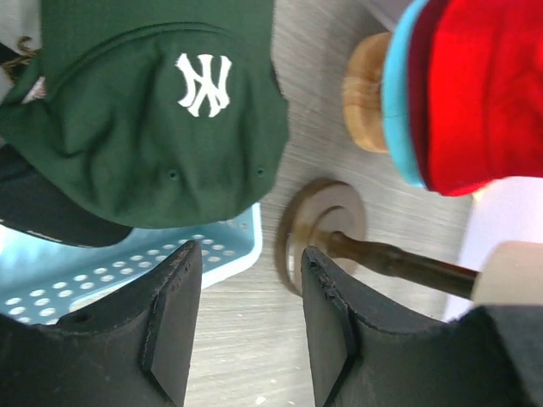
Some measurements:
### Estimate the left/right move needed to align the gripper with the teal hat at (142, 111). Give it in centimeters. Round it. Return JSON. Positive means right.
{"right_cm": -6}

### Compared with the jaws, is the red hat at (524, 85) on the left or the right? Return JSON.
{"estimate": "right"}

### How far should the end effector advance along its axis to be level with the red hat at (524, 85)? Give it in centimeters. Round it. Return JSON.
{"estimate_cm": 19}

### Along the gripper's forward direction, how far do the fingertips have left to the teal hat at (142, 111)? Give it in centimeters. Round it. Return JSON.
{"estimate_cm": 10}

